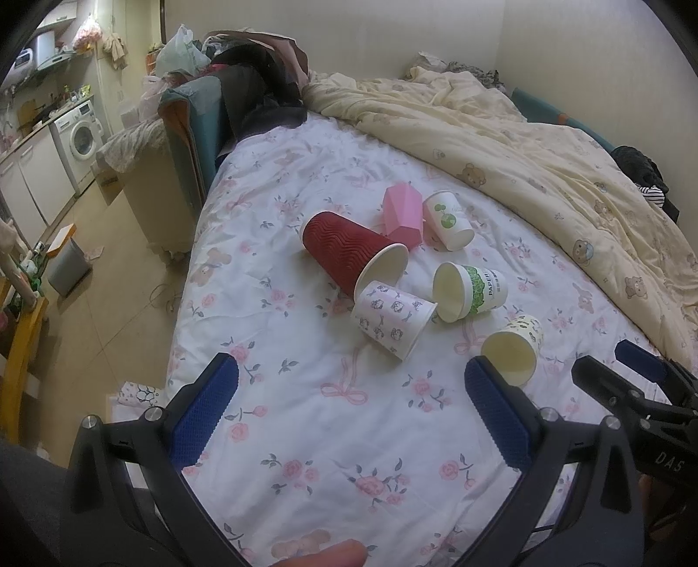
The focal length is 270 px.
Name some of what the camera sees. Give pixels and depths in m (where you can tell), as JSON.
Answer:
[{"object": "washing machine", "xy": [81, 135]}, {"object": "red ribbed cup", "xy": [349, 255], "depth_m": 0.286}, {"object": "yellow cartoon cup", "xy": [515, 349], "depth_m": 0.241}, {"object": "green logo", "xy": [449, 220], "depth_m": 0.385}, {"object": "floral bed sheet", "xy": [306, 415], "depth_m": 0.230}, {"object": "pink faceted cup", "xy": [404, 214], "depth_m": 0.375}]

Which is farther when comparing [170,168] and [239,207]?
[170,168]

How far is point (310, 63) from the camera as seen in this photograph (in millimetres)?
1129

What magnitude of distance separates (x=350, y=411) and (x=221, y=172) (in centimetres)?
49.6

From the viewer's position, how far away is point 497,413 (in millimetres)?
76

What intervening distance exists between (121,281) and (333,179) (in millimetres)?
1056

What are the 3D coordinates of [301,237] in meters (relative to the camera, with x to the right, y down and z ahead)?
(-0.070, -0.061, 0.374)

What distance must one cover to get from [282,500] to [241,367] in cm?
14.1

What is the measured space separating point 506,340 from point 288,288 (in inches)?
10.30

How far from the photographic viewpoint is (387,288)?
0.271m

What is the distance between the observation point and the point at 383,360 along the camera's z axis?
0.922ft

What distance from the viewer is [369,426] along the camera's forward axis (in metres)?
0.229

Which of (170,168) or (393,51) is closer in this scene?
(170,168)

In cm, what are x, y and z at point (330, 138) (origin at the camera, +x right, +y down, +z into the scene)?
(-5.2, -37.2, 63.7)

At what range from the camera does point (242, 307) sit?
0.293m

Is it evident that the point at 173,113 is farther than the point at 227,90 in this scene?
No

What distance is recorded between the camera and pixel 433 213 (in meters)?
0.405

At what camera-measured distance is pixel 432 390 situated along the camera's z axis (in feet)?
0.863
